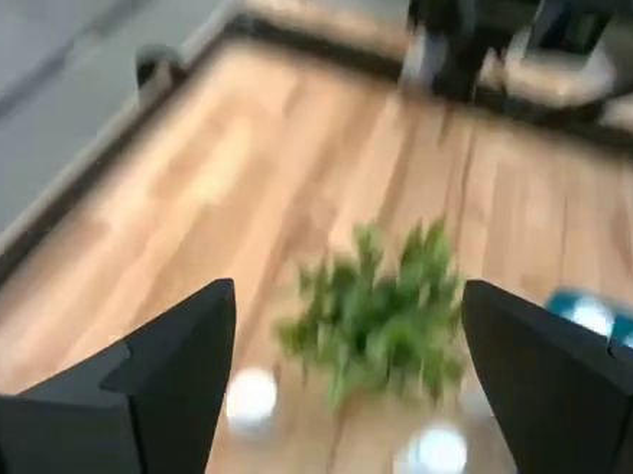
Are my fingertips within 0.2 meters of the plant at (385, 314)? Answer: Nope.
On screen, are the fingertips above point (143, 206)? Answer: Nope.
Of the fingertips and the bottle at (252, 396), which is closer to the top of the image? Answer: The fingertips are closer to the top edge than the bottle at (252, 396).
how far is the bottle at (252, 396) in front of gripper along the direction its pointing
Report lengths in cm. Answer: The bottle at (252, 396) is 18.5 centimeters ahead.
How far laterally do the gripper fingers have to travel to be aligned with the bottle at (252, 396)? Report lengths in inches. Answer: For the bottle at (252, 396): 2.1 inches to the left.
